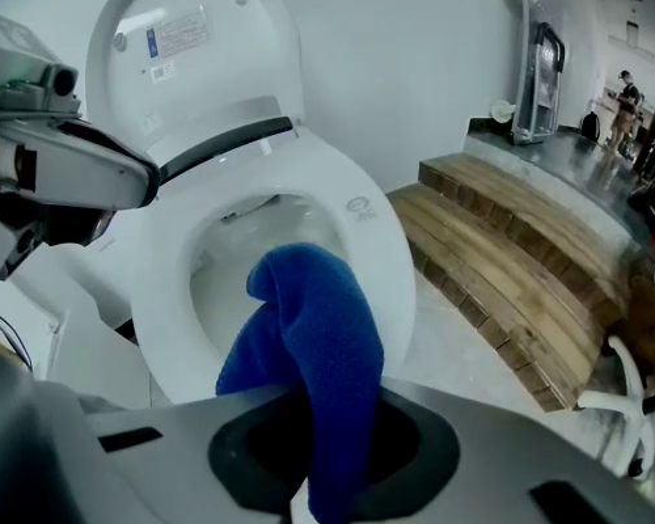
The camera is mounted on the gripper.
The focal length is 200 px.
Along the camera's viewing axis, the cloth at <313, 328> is 9.0 centimetres out.
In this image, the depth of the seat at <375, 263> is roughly 17.9 centimetres.
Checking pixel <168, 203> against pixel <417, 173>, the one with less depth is pixel <168, 203>.
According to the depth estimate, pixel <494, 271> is 51.2 centimetres from the camera.
